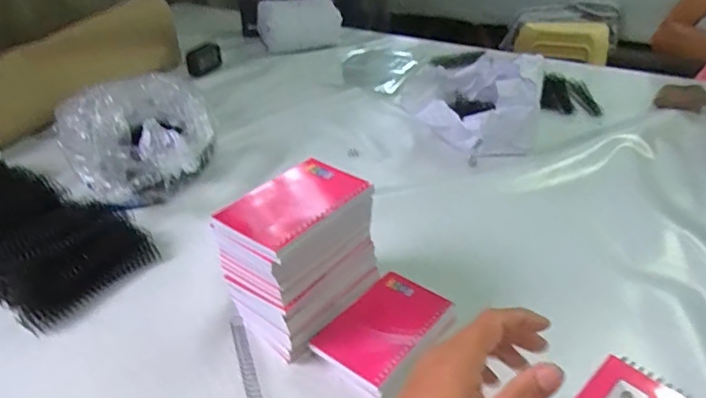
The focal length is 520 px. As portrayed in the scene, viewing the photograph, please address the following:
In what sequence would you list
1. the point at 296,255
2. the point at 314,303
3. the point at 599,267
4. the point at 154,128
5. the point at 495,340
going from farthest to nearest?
the point at 154,128 → the point at 599,267 → the point at 314,303 → the point at 296,255 → the point at 495,340

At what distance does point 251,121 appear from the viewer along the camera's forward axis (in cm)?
92.9

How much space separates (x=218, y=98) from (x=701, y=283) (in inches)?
31.93

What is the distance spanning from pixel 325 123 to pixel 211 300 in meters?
0.461

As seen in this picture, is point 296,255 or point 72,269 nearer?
point 296,255

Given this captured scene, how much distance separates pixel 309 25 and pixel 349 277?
2.777 ft

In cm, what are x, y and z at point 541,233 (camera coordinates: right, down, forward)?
(24.1, 4.4, 66.4)

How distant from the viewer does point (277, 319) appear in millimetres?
467

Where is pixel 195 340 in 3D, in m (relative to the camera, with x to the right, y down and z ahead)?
(-0.167, 0.149, 0.549)

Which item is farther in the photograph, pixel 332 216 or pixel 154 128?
pixel 154 128

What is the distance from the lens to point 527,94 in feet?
2.512

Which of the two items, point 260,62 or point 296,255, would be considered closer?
point 296,255

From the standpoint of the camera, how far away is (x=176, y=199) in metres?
0.735

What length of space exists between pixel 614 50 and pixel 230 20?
5.229 ft

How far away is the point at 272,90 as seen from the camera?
41.47 inches

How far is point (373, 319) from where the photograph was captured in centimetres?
50.8

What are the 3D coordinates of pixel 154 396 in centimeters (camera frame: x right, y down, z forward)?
(-20.6, 20.5, 53.9)

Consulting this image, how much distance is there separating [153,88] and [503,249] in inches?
21.95

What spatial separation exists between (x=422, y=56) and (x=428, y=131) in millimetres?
358

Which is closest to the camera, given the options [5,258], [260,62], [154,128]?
[5,258]

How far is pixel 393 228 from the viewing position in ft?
2.212

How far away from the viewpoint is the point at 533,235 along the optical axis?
66.5 centimetres

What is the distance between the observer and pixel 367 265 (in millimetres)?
538
